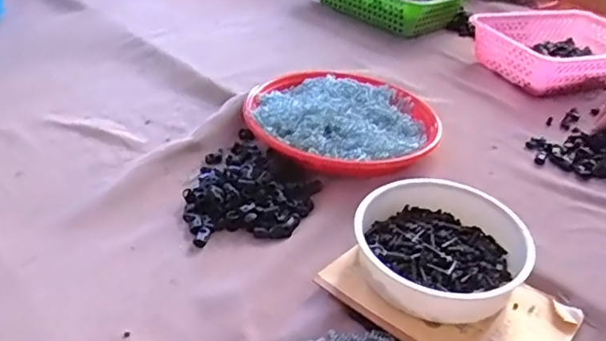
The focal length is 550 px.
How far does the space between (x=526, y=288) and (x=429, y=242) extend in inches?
4.09

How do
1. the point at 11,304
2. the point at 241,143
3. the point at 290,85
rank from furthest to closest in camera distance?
1. the point at 290,85
2. the point at 241,143
3. the point at 11,304

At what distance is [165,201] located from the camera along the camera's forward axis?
607 mm

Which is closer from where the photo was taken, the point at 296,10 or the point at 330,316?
the point at 330,316

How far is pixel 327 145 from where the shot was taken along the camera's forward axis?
666mm

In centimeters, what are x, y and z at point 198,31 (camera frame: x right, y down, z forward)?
(-20.9, -27.8, 111.8)

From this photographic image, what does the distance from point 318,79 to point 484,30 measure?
347 millimetres

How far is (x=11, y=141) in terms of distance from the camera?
27.02 inches

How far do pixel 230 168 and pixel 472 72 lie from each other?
0.556 m

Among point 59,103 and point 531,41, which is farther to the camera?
point 531,41

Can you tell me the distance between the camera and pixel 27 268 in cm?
50.7

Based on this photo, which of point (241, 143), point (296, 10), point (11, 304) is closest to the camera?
point (11, 304)

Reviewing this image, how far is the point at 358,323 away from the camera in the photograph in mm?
487

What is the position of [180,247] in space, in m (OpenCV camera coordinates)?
(-0.123, 0.077, 0.556)

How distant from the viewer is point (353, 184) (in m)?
0.641

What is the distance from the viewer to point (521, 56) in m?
0.907

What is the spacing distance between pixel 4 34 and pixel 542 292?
0.890 meters

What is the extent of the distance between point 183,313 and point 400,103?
44.1 cm

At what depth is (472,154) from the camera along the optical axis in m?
0.721

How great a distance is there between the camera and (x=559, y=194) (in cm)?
68.0

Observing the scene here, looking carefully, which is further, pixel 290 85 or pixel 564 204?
pixel 290 85

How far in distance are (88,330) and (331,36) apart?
0.759 metres

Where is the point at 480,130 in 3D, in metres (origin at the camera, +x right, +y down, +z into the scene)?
(0.249, -0.057, 0.777)
